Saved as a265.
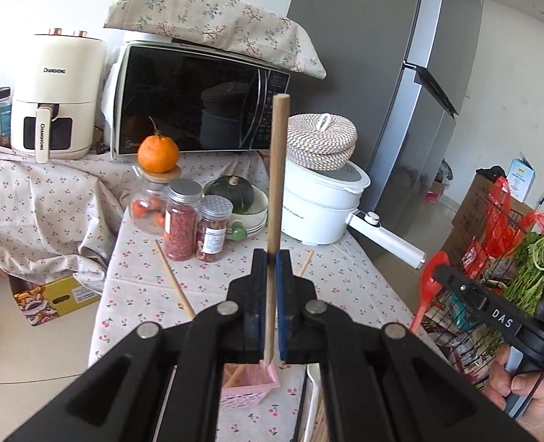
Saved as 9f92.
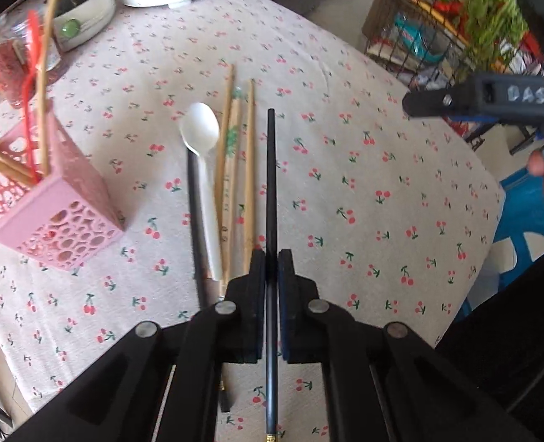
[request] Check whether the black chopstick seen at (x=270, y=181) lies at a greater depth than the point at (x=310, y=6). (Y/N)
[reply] N.
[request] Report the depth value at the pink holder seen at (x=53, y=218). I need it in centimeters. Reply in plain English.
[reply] About 11.2 centimeters.
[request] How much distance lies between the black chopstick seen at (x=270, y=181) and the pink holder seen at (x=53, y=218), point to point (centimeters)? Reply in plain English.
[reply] My estimate is 13.4 centimeters.
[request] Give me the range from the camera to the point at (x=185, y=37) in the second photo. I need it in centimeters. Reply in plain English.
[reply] The point at (x=185, y=37) in the second photo sits about 27.7 centimeters away.
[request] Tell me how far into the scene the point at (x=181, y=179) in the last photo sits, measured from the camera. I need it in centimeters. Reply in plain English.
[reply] Roughly 20.6 centimeters from the viewpoint.
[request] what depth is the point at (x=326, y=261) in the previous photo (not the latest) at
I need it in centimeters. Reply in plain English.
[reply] It's roughly 57.9 centimeters from the lens.
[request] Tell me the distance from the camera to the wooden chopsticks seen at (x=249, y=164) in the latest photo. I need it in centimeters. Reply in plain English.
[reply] Roughly 21.2 centimeters.
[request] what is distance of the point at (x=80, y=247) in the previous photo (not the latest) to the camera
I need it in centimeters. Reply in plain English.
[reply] The point at (x=80, y=247) in the previous photo (not the latest) sits about 50.2 centimeters away.
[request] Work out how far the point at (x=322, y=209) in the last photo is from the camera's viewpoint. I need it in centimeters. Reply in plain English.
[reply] It's roughly 21.0 centimeters from the lens.
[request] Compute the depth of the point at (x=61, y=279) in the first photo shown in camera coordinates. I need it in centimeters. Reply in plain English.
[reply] I'd say 47.6 centimeters.
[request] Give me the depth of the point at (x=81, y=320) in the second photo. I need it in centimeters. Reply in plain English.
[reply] 15.3 centimeters or so.
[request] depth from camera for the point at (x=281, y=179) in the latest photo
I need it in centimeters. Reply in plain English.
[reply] Depth: 21.6 centimeters.
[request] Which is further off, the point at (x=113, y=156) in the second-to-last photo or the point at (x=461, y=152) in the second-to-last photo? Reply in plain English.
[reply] It would be the point at (x=461, y=152) in the second-to-last photo.
